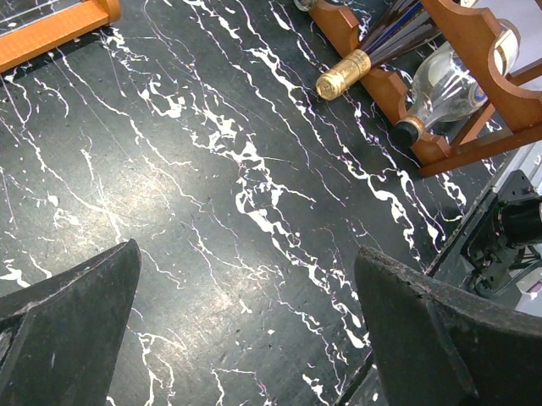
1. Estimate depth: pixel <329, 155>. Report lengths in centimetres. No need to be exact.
42 centimetres
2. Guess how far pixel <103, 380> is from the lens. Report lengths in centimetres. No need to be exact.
11 centimetres
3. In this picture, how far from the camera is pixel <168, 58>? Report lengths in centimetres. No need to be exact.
35 centimetres
